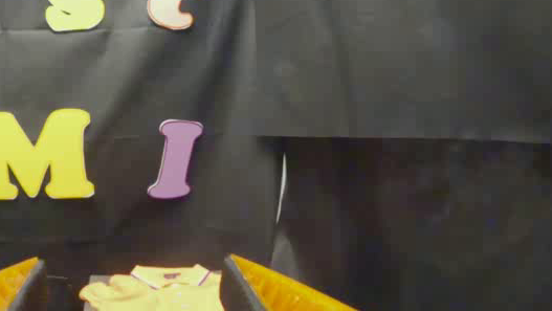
- Is the surface at (336,48) or is the surface at (162,121) the farther one from the camera?
- the surface at (162,121)
- What's the length of the vector from the surface at (402,284) to the surface at (22,256)?
- 1.109 metres
- The surface at (213,3): how much farther than the surface at (360,221)?
- 0.205 metres
- Depth reading at the surface at (22,256)?
- 0.807 metres
- Give me the depth of the surface at (402,284).
- 0.719 metres
- Depth to the surface at (356,103), please.
- 0.748 metres
- How distant is the surface at (356,103) from the surface at (336,48)?
- 0.161 metres
